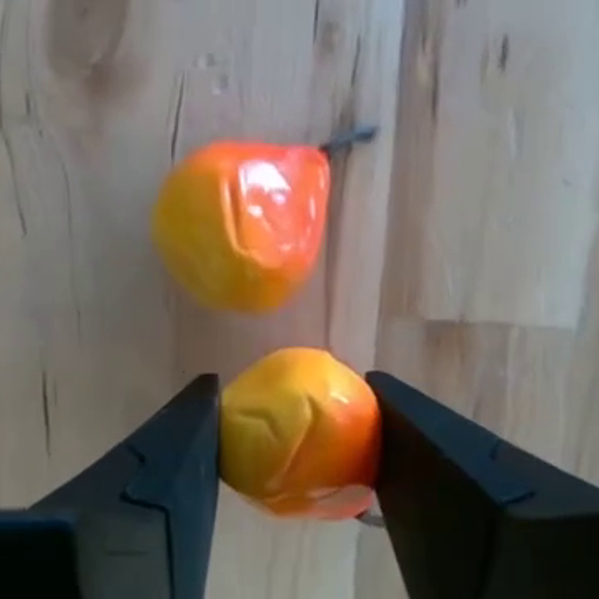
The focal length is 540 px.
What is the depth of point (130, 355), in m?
0.117
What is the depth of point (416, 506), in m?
0.079
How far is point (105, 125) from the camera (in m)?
0.114
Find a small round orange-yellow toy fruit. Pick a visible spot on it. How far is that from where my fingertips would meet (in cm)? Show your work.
Where the fingertips would meet: at (300, 391), depth ≈ 10.9 cm
Small round orange-yellow toy fruit: at (300, 431), depth ≈ 8.9 cm
Forward = object depth − fingertip depth = 8.9 − 10.9 = -2.0 cm
Right of the fingertips ≈ -0.2 cm
Down from the fingertips ≈ 0.3 cm
Straight-line distance = √(forward² + right² + down²) = √((-2.0)² + (-0.2)² + 0.3²) = 2.0 cm
